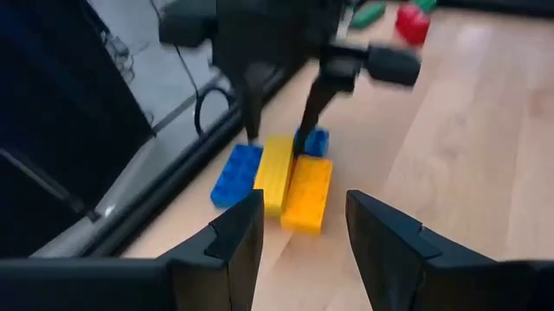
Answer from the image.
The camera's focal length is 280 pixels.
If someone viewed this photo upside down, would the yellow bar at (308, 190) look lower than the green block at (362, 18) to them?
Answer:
no
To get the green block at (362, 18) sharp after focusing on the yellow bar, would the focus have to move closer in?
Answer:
no
